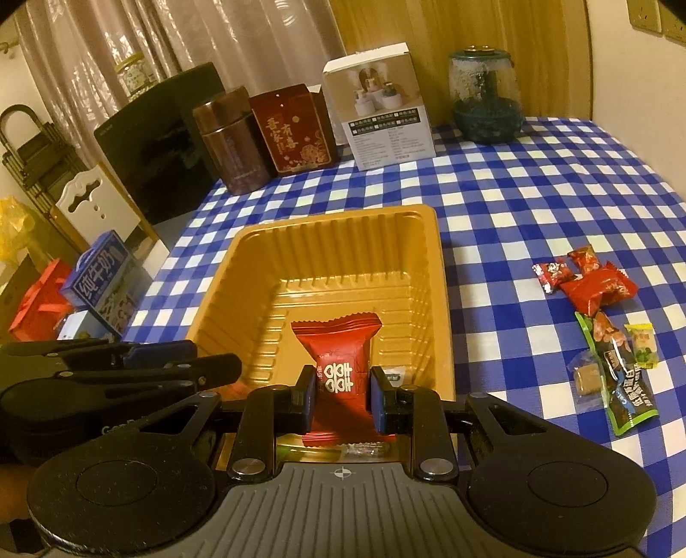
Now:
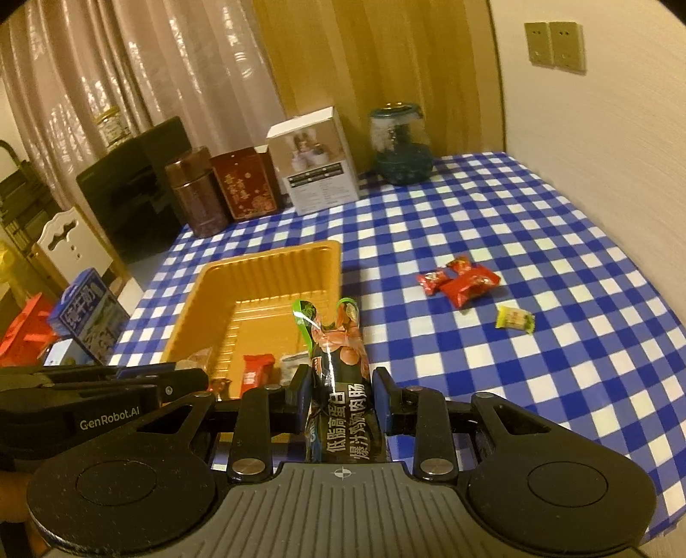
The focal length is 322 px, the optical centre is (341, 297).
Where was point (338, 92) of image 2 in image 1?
[409, 30]
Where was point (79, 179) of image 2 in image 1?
[97, 133]
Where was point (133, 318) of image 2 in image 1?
[149, 294]
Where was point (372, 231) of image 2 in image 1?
[460, 196]
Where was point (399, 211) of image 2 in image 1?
[490, 175]
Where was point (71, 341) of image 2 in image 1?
[86, 313]
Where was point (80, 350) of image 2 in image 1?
[96, 322]
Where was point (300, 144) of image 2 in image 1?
[366, 82]
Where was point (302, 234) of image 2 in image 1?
[367, 194]
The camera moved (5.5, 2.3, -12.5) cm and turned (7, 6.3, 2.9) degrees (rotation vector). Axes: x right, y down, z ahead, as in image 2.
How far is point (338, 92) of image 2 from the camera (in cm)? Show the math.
Match in image 1: (409, 30)
Lens distortion: too large to triangulate
Depth ≈ 60.5 cm
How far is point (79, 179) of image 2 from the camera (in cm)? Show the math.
Match in image 1: (97, 133)
Lens distortion: too large to triangulate
Depth ≈ 72.6 cm
